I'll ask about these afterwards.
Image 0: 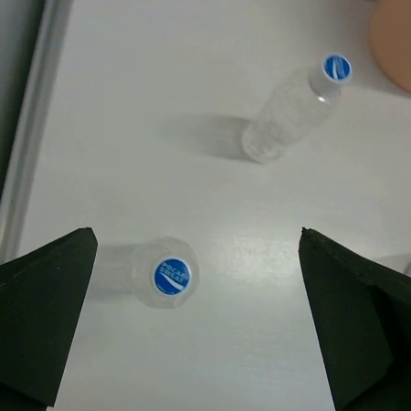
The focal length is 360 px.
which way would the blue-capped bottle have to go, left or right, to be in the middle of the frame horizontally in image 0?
left
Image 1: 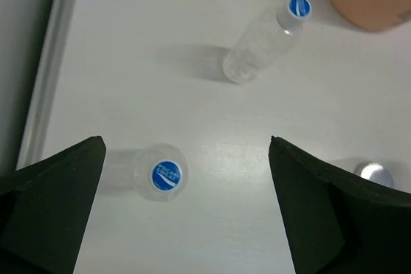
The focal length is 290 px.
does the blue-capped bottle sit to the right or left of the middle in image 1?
right
